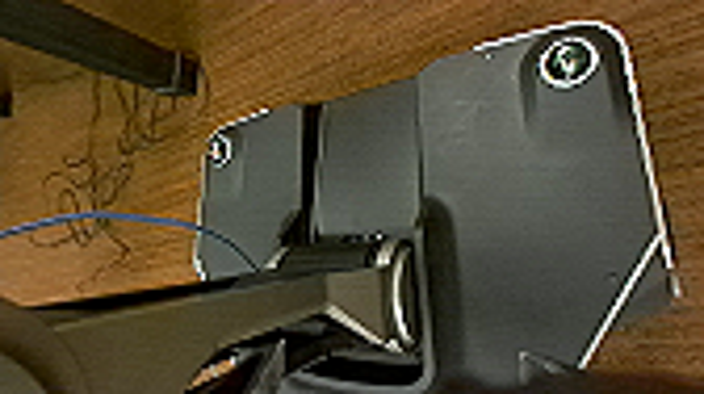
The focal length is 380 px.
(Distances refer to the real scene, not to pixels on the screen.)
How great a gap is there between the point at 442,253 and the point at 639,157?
0.718 feet

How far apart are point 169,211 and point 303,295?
0.857m

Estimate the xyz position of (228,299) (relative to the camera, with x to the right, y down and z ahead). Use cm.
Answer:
(-7.1, 6.0, 22.0)

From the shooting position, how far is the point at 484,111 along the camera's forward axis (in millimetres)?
457

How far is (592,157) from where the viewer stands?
1.297ft

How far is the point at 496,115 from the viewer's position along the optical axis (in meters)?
0.449

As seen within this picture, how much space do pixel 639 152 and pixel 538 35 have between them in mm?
167

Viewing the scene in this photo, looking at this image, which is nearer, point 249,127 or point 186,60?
point 249,127

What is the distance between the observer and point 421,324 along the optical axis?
412mm

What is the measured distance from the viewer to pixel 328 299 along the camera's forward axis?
12.63 inches

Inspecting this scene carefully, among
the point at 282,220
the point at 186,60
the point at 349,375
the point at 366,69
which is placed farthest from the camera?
the point at 186,60

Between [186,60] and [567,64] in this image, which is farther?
[186,60]

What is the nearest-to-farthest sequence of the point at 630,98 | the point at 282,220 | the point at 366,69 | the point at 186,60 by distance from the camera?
the point at 630,98, the point at 282,220, the point at 366,69, the point at 186,60

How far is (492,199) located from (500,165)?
1.59 inches

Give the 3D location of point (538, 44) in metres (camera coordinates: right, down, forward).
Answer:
(0.215, -0.176, 0.434)

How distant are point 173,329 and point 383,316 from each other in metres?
0.231

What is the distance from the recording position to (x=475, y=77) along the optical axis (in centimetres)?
46.8

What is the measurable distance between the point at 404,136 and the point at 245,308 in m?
0.374

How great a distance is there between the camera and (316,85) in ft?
2.463

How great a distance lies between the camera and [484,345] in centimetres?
40.7

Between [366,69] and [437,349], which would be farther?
[366,69]

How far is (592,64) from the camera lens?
401 millimetres

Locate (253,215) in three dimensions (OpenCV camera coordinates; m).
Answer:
(-0.158, 0.031, 0.614)
